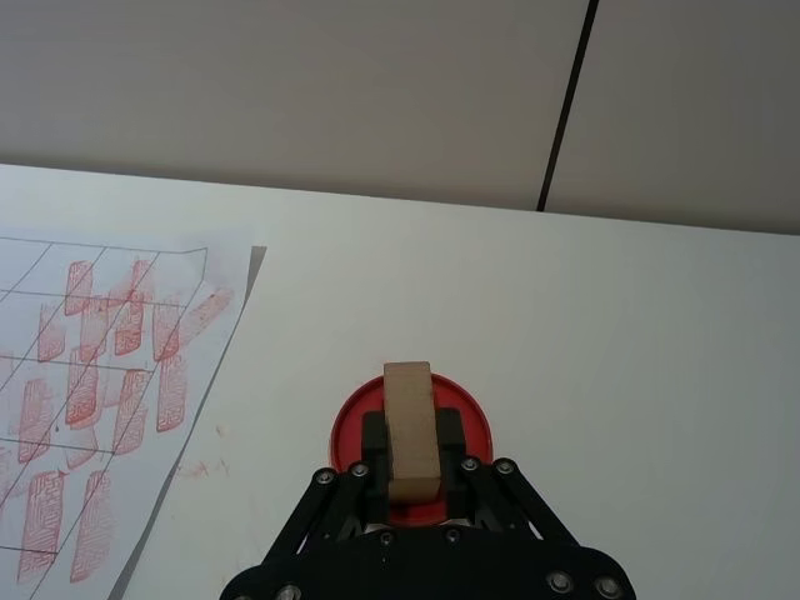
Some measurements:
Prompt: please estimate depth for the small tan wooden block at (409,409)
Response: 16.7 centimeters or so.

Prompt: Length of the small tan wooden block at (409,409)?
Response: 4.7 centimeters.

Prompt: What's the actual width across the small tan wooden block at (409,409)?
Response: Close to 1.5 centimeters.

